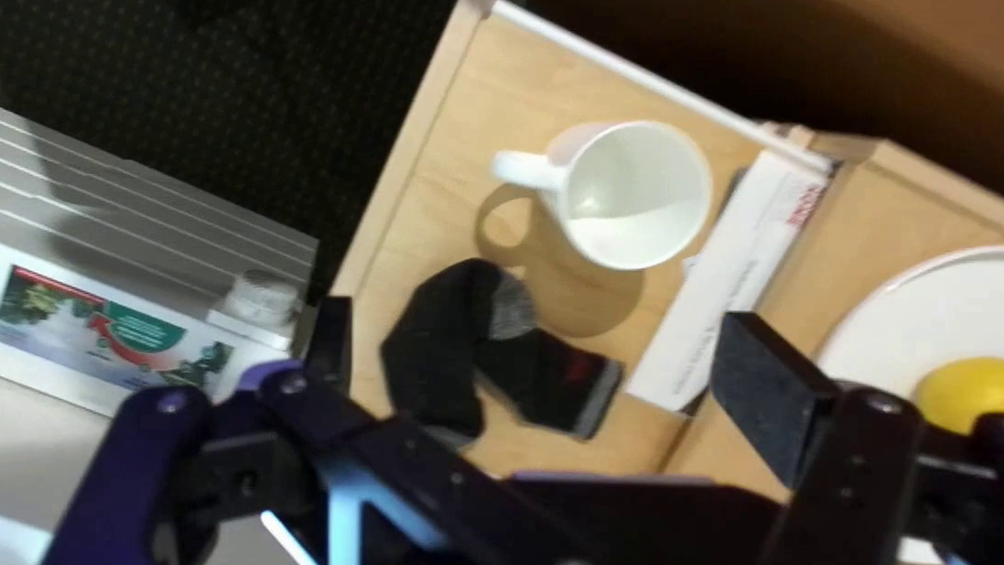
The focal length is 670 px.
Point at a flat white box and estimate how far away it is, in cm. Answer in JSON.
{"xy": [728, 284], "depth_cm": 50.8}
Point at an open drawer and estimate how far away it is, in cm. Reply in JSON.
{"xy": [463, 101], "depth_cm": 48.2}
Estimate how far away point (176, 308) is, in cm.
61.3
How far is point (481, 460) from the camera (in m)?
0.537
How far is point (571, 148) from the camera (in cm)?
42.8
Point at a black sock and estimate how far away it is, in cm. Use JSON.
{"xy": [437, 348], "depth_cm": 49.4}
